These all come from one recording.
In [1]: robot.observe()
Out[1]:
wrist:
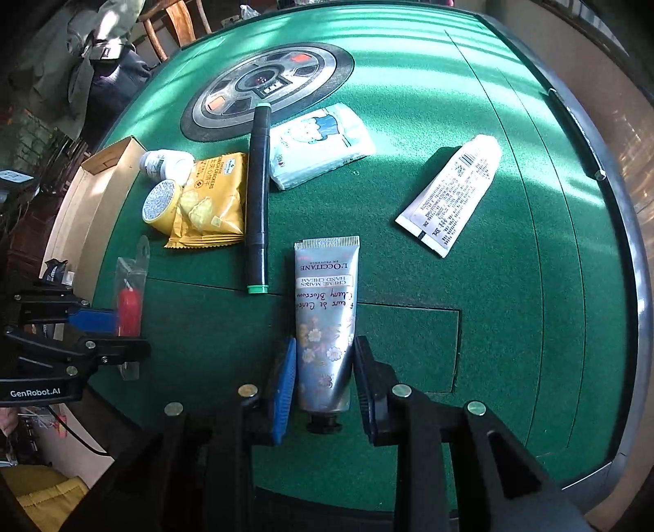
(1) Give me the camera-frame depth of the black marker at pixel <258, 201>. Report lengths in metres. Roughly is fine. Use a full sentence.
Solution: Measured from the camera, the black marker at pixel <258, 201> is 0.14 metres away.
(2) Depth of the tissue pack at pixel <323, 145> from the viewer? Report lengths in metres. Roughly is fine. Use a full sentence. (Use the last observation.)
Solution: The scene depth at the tissue pack at pixel <323, 145> is 0.15 metres.
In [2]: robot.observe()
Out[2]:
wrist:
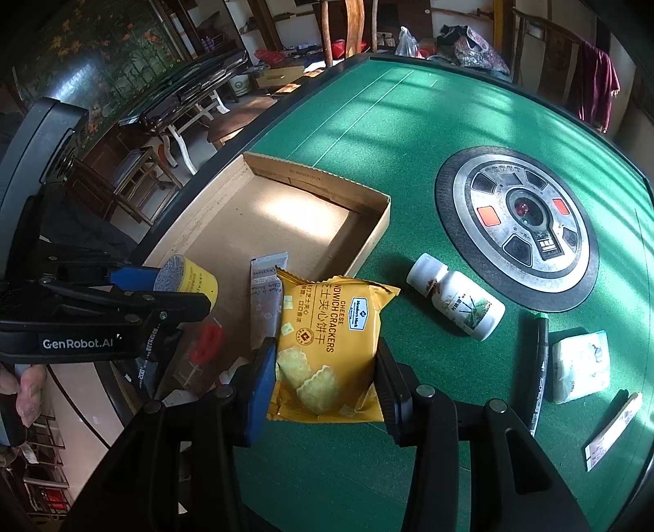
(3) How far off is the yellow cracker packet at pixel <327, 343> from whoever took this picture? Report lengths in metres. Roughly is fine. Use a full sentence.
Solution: Measured from the camera, the yellow cracker packet at pixel <327, 343> is 0.10 metres away.
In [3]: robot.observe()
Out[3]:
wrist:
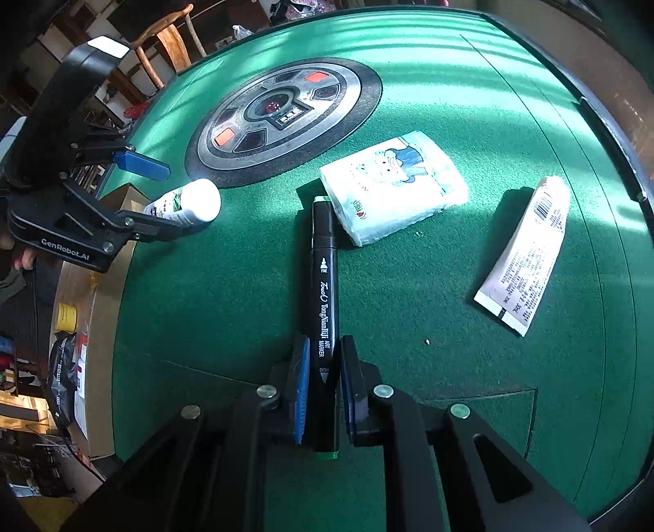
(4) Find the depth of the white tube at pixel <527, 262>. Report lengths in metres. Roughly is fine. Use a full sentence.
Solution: Seen from the camera, the white tube at pixel <527, 262> lies at a depth of 0.10 metres.
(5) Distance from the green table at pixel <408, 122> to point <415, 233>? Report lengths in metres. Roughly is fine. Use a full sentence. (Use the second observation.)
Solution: The green table at pixel <408, 122> lies at a distance from point <415, 233> of about 0.19 metres.
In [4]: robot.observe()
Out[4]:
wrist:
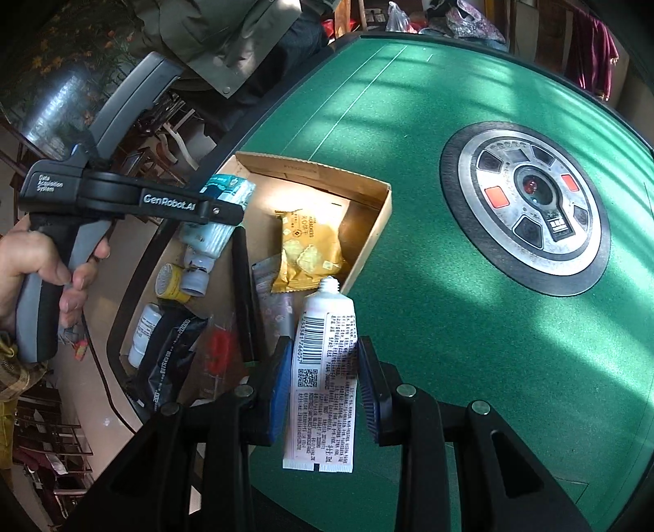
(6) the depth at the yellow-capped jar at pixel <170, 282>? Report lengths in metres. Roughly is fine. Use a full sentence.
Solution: The distance from the camera to the yellow-capped jar at pixel <170, 282> is 0.21 metres.
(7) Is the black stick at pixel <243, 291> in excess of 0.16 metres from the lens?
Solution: yes
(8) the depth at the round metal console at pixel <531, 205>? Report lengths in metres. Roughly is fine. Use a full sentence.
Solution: The camera sees the round metal console at pixel <531, 205> at a depth of 0.17 metres.
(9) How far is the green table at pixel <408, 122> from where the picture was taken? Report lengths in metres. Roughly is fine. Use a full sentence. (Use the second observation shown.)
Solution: The camera sees the green table at pixel <408, 122> at a depth of 0.28 metres.
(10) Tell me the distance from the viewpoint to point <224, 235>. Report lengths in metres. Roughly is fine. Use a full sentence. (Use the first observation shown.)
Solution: The range from the camera to point <224, 235> is 0.15 metres.
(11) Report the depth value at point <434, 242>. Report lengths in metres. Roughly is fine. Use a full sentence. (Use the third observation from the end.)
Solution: Point <434, 242> has a depth from the camera of 0.20 metres.
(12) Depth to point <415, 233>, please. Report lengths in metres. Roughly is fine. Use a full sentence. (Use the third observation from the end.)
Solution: The distance between the lens and point <415, 233> is 0.21 metres.
